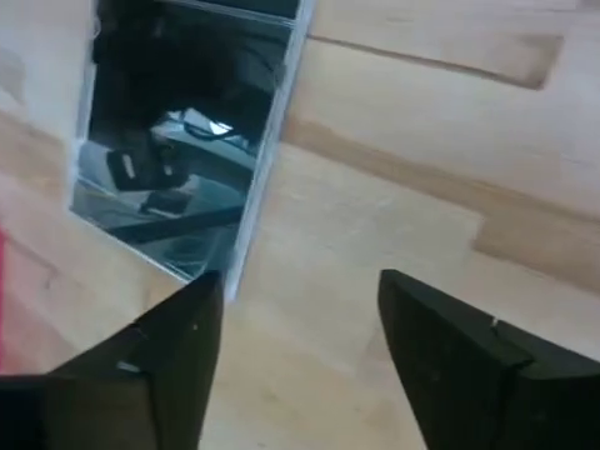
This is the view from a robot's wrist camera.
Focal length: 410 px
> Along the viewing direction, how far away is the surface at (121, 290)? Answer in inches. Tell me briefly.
Measured from the camera, the surface at (121, 290) is 9.5 in away.
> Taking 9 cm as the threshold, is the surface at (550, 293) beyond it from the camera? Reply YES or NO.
YES
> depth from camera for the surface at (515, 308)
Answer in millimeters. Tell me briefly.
The estimated depth of the surface at (515, 308) from the camera is 148 mm.
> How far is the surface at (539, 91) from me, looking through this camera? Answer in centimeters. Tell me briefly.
Looking through the camera, the surface at (539, 91) is about 13.5 cm away.
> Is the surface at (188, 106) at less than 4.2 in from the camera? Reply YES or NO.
NO
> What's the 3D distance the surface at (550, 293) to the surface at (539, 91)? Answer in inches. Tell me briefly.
From the surface at (550, 293) to the surface at (539, 91) it is 2.6 in.
